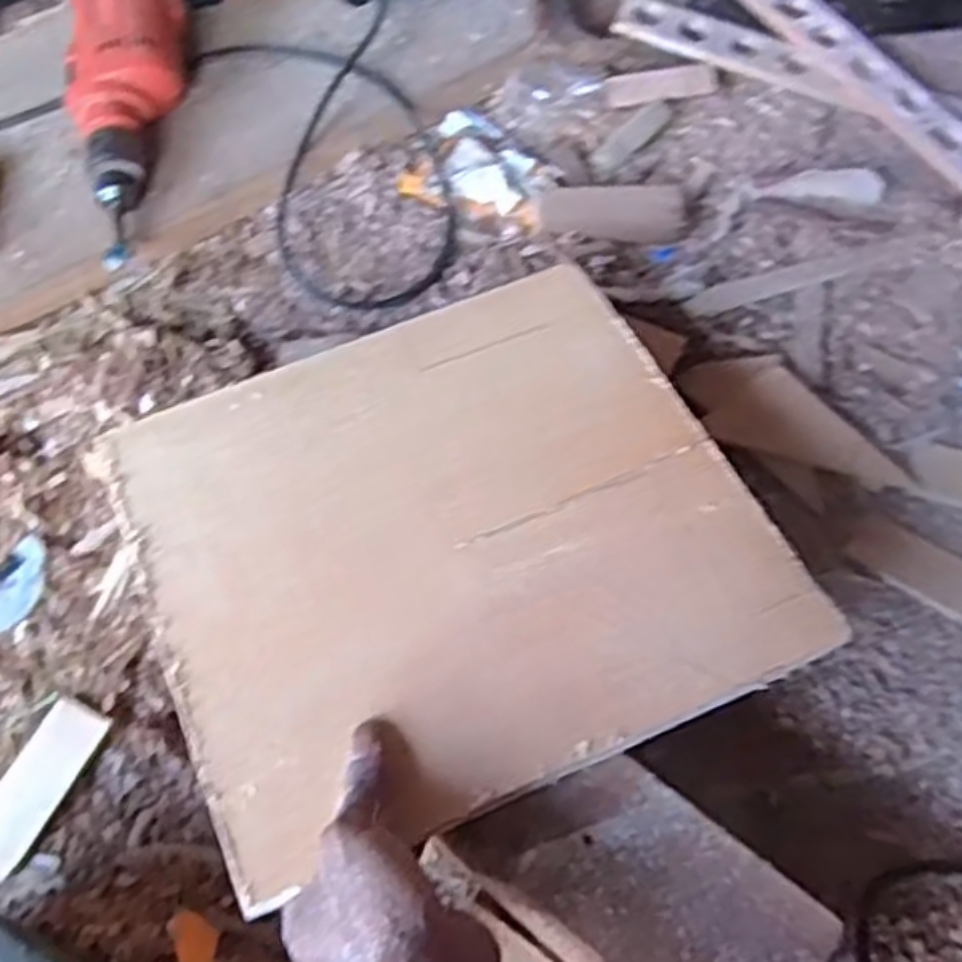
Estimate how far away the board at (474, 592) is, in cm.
54.6
